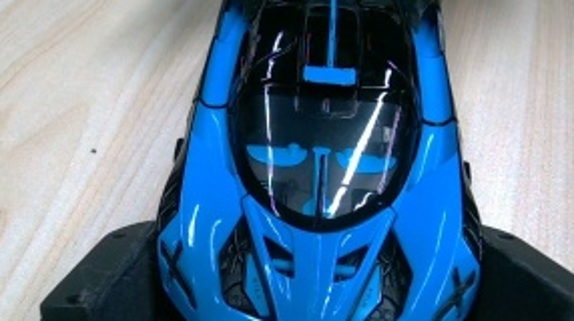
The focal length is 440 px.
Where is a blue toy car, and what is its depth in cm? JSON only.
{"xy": [318, 219], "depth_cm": 8.2}
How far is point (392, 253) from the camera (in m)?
0.081
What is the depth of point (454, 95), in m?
0.138
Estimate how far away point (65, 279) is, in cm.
6.7
